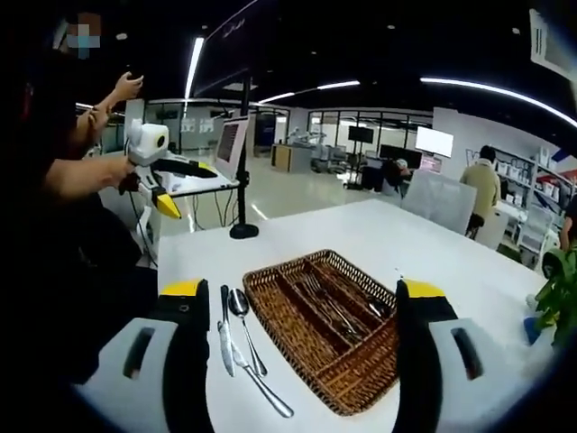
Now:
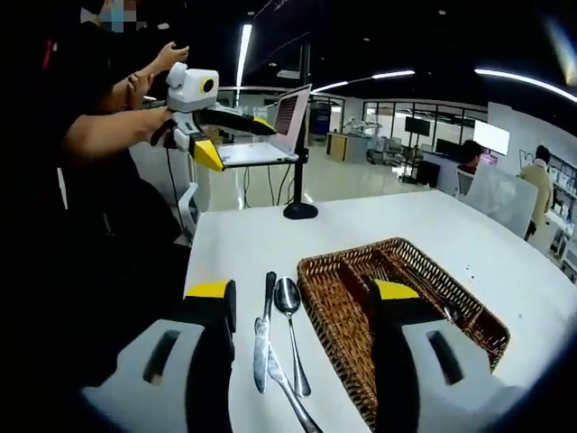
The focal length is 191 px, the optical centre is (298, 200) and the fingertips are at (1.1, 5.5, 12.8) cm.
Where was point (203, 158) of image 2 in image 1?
[163, 209]
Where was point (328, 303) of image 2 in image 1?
[271, 305]
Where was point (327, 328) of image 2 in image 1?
[271, 324]
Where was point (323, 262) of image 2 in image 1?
[263, 275]
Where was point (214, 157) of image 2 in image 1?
[171, 207]
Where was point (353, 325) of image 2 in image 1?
[292, 320]
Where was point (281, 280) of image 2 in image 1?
[232, 290]
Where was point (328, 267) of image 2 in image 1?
[268, 278]
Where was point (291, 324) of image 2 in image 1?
[244, 323]
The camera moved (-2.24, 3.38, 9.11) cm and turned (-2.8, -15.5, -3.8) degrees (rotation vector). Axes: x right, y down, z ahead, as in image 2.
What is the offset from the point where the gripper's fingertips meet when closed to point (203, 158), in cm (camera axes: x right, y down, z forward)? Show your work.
Match in image 1: (163, 209)
Lens distortion: too large to triangulate
Estimated depth ≈ 20.3 cm
Right of the camera ≈ -11.4 cm
Down from the camera ≈ -5.0 cm
Offset = (right, down, depth) - fingertips = (-11.4, -5.0, 20.3) - (1.1, 5.5, 12.8) = (-12.5, -10.5, 7.5) cm
Would the fingertips close on that exact spot? no
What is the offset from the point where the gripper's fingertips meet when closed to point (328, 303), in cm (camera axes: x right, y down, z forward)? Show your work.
Match in image 1: (271, 305)
Lens distortion: too large to triangulate
Estimated depth ≈ 27.3 cm
Right of the camera ≈ 4.8 cm
Down from the camera ≈ 16.6 cm
Offset = (right, down, depth) - fingertips = (4.8, 16.6, 27.3) - (1.1, 5.5, 12.8) = (3.7, 11.1, 14.5) cm
Would the fingertips close on that exact spot? no
